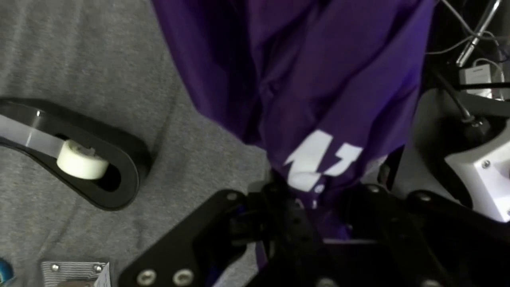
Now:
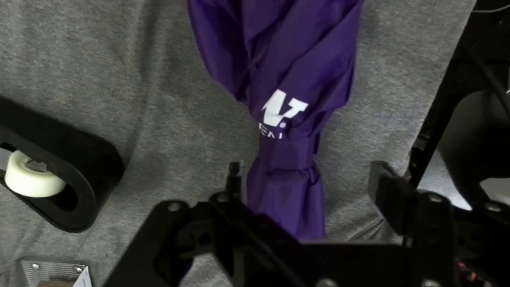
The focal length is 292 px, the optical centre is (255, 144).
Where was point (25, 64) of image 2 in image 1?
[74, 72]
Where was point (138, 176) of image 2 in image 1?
[163, 170]
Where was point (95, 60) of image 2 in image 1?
[134, 69]
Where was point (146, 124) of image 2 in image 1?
[174, 122]
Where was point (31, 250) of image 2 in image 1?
[52, 251]
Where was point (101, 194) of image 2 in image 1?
[139, 176]
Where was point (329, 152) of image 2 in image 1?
hidden
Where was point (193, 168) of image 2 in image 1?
[213, 161]
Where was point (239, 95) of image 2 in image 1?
moved
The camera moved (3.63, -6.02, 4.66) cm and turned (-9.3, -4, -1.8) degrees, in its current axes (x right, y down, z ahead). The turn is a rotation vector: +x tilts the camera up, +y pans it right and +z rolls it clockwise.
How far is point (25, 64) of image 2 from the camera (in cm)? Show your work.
Same point in image 1: (74, 72)
Lens distortion: small
Without the rotation = (74, 72) rotated by (9.3, 4, 1.8) degrees = (95, 18)
Shift in x = 95 - 25 = 70 px
Pixels from centre = 95 - 255 = -160 px
Depth = (focal length * move right - pixels from centre * move ahead) / shift = (292 * 3.63 - (-160) * 4.66) / 70 = (1059.96 - (-745.6)) / 70 = 1805.56 / 70 = 25.8 cm
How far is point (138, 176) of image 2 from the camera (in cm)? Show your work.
Same point in image 1: (163, 170)
Lens distortion: small
Without the rotation = (163, 170) rotated by (9.3, 4, 1.8) degrees = (185, 120)
Shift in y = 120 - 176 = -56 px
Pixels from centre = 120 - 144 = -24 px
Depth = (focal length * move down - pixels from centre * move ahead) / shift = (292 * (-6.02) - (-24) * 4.66) / (-56) = (-1757.84 - (-111.84)) / (-56) = -1646 / (-56) = 29.4 cm
